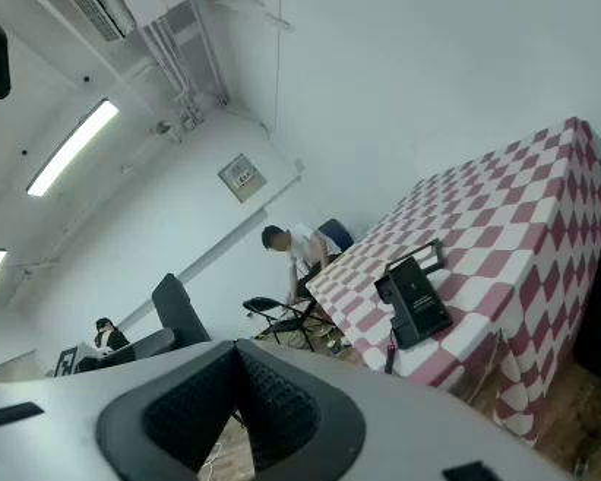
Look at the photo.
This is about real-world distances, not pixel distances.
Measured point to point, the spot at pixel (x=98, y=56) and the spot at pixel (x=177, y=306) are 7 feet apart.
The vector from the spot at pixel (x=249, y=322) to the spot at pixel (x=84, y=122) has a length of 10 feet.
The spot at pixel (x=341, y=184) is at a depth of 8 feet.
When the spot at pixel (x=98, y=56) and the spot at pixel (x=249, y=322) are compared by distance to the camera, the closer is the spot at pixel (x=98, y=56).
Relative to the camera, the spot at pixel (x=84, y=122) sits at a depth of 4 feet.
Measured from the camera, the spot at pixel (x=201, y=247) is 9 feet away.
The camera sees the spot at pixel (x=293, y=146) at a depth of 9 feet.
